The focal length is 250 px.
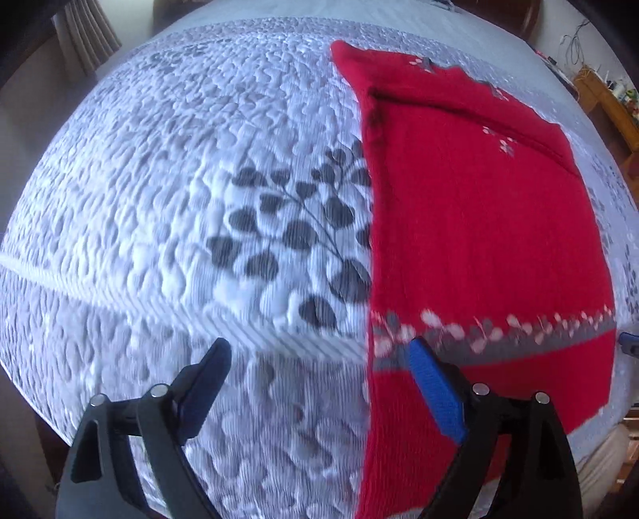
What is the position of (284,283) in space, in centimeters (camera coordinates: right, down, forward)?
(-2.1, 0.7, 14.6)

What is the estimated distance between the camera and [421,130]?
20.5 centimetres

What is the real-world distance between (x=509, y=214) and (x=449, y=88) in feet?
0.770

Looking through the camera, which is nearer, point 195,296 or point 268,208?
point 195,296

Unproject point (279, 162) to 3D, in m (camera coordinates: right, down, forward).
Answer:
(-0.031, -0.087, 0.179)

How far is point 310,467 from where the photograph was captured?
112mm

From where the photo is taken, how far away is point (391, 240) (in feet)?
0.519

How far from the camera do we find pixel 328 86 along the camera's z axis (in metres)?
0.231

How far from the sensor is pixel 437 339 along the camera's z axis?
138 millimetres

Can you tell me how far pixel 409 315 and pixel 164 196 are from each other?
0.197 metres

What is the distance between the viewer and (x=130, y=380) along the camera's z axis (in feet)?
0.379

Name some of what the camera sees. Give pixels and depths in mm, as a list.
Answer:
- white quilt (167, 191): 160 mm
- red knit sweater (471, 223): 169 mm

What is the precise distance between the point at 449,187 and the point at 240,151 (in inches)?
7.06

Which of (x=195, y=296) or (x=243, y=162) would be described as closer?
(x=195, y=296)

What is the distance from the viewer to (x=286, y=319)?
0.139 m

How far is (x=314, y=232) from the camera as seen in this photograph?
0.158 m

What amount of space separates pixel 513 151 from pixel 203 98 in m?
0.401

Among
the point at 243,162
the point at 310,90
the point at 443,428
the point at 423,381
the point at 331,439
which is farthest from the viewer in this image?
the point at 310,90
